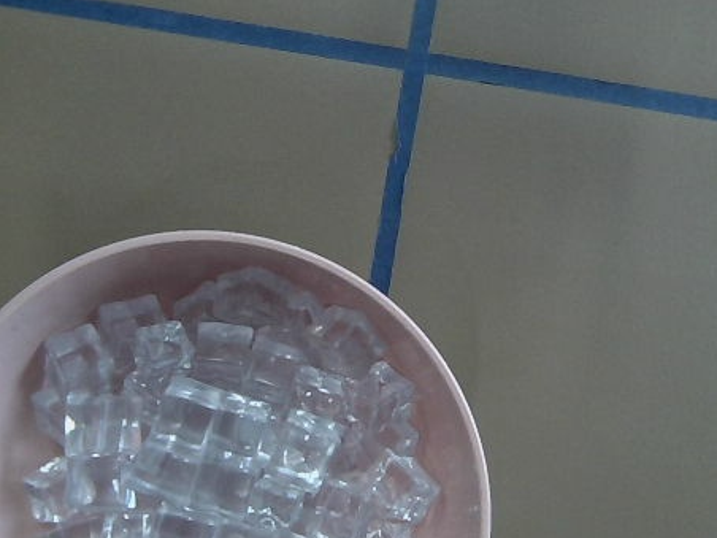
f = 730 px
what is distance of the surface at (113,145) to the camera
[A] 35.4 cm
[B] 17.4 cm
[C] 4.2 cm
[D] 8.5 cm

[A]

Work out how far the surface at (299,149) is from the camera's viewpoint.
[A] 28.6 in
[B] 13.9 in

[B]

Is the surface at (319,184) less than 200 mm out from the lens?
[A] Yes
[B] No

[B]

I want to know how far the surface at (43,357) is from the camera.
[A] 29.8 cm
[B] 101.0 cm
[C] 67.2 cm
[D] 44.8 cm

[A]

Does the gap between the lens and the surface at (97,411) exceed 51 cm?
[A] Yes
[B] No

[B]

